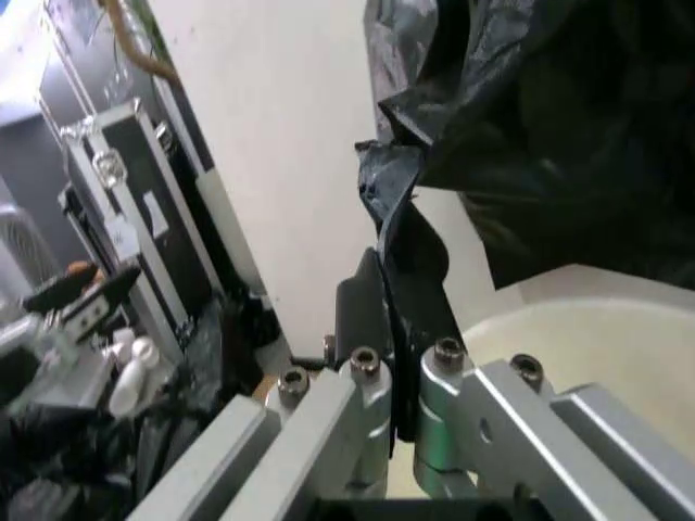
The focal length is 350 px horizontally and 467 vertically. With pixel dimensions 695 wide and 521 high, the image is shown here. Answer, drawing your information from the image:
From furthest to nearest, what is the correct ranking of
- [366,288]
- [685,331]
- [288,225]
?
[288,225], [685,331], [366,288]

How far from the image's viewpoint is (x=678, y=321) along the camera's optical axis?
0.245 meters

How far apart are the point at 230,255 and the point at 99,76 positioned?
40.95 inches

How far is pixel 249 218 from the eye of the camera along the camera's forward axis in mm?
859

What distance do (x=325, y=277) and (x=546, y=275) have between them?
1.420 feet

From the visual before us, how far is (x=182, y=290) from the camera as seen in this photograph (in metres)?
1.206

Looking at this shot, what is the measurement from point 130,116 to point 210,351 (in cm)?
64.0

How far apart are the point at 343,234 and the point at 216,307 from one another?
0.540m

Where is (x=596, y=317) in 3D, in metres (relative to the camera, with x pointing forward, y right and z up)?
(0.290, 0.212, -0.033)

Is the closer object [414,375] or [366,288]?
[414,375]

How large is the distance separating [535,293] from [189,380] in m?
0.838

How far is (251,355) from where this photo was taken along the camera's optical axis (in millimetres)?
1042

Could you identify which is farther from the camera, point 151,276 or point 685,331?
point 151,276

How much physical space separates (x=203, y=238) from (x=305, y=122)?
828 mm

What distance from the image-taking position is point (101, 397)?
140.3cm

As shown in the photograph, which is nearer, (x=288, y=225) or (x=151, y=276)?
(x=288, y=225)

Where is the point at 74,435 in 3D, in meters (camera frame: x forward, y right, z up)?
(0.941, -0.721, -0.346)

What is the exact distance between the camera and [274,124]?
0.690 m

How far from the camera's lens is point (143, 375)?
4.845 feet

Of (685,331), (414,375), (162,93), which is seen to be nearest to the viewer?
(414,375)

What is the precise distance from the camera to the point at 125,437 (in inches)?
38.67

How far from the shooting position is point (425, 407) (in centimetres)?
8.9

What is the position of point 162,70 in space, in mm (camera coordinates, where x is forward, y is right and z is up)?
(1183, -609, 493)
